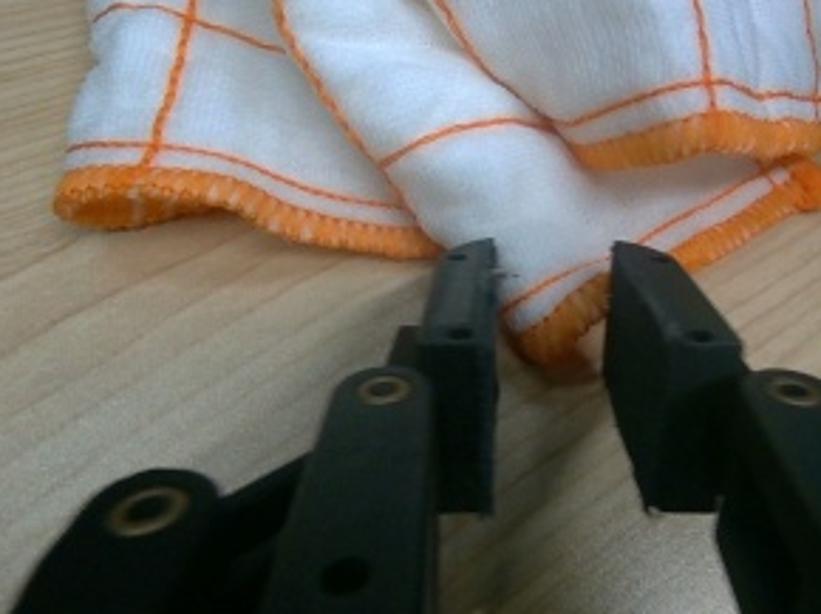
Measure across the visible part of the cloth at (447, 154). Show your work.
Real size ≈ 14.5 cm
Edge pixels: (66, 154), (816, 154)
Apparent size = 816 - 66 = 750 px
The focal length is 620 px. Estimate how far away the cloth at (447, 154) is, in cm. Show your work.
Distance from the camera = focal length × real size / apparent size = 620 × 14.5 / 750 = 12.0 cm
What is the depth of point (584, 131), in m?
0.110
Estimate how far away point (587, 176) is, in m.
0.114
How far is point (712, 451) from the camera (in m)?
0.073
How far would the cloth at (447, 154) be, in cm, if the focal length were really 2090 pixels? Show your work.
Distance from the camera = focal length × real size / apparent size = 2090 × 14.5 / 750 = 40.4 cm
